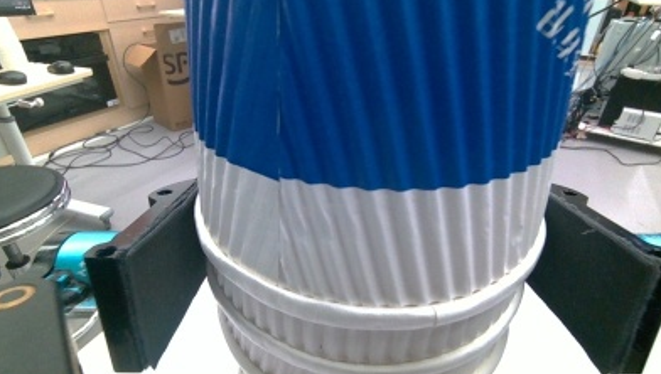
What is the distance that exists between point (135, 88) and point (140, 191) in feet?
3.476

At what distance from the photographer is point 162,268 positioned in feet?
0.235

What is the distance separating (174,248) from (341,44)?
0.058m

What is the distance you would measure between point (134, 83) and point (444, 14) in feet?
9.458

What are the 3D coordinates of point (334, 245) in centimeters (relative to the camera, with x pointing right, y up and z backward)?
(0.1, -0.7, -4.5)

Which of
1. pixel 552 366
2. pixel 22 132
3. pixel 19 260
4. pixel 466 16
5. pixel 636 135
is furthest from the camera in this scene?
pixel 636 135

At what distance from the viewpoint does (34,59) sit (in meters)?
2.002

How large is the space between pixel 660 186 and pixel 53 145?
3.428 meters

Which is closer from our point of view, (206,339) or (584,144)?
(206,339)

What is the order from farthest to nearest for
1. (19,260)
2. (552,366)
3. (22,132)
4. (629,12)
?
(629,12), (22,132), (19,260), (552,366)

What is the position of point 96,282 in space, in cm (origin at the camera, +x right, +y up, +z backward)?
(-4.0, -1.6, -6.2)

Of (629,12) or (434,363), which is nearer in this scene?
(434,363)

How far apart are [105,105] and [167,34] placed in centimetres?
65.7

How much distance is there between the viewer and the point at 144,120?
2.632 m

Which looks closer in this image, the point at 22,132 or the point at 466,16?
the point at 466,16

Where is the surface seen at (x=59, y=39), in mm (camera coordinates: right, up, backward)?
(-1549, 844, -2079)

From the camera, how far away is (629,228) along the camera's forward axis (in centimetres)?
161.1

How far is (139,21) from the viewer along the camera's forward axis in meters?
2.392

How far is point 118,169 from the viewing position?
2002 millimetres

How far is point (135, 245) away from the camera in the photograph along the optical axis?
6.4 centimetres

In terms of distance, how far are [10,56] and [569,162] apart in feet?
8.719

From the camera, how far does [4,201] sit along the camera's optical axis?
782 mm

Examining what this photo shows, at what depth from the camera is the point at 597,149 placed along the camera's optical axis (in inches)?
91.66
